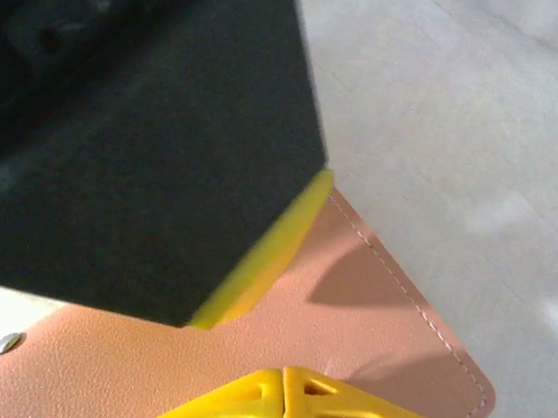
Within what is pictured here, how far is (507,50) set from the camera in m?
0.167

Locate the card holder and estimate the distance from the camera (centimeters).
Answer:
[79, 373], 10.5 centimeters

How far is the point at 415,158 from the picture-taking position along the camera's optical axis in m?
0.144

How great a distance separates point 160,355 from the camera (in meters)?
0.107

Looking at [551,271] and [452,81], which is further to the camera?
[452,81]

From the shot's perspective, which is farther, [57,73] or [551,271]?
[551,271]

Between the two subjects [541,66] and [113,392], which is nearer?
[113,392]

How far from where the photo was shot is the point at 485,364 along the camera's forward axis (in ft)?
0.403

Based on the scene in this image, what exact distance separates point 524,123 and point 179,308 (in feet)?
0.470

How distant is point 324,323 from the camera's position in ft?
0.372

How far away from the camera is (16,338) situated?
0.107 meters

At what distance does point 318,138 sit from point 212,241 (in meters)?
0.023

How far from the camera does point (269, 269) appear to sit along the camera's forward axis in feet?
0.248

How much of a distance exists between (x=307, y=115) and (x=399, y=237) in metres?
0.077

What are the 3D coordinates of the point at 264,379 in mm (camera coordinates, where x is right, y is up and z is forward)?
(-3, -33, 83)

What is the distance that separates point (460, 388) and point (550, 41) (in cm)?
13.7

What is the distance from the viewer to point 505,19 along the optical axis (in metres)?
0.172

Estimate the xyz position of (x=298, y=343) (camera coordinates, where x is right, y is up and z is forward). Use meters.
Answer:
(0.005, -0.034, 0.110)
